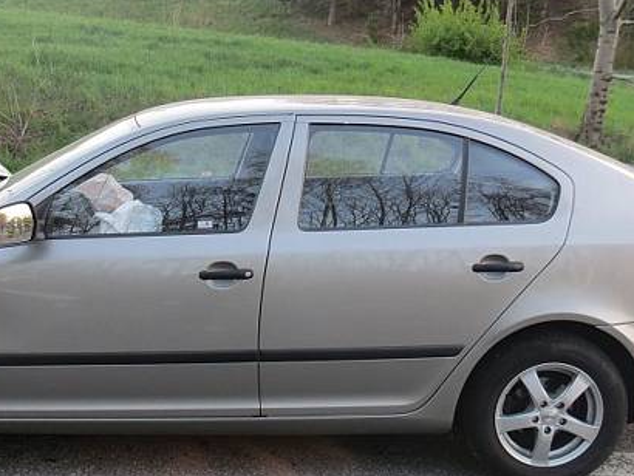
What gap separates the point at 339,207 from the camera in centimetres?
353

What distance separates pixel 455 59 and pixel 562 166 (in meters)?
26.1

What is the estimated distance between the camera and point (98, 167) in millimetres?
3485

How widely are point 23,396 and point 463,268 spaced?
1813 millimetres

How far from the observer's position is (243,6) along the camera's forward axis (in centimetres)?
4597

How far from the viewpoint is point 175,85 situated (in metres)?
16.6

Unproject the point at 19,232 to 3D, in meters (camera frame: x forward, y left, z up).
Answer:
(3.34, 1.17, 0.02)

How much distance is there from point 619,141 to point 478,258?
40.3 ft

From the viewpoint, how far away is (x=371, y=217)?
355cm

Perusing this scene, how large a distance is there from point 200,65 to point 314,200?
53.2 feet

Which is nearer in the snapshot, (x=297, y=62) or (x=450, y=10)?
(x=297, y=62)

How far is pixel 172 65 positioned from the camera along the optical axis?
18.8 metres

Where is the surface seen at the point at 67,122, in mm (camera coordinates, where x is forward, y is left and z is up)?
(14497, 4220, 1951)

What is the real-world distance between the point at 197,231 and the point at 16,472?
50.3 inches

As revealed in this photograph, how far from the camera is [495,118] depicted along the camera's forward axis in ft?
12.8

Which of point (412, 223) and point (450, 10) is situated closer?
point (412, 223)

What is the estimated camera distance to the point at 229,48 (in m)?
22.5

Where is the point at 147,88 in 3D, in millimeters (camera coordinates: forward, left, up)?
(16097, 3151, 2776)

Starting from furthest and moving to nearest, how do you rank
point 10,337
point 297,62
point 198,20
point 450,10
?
point 198,20, point 450,10, point 297,62, point 10,337

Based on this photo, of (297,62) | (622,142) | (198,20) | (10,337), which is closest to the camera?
(10,337)

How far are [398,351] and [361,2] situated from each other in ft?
145

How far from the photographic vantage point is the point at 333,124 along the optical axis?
143 inches

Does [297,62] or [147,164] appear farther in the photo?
[297,62]
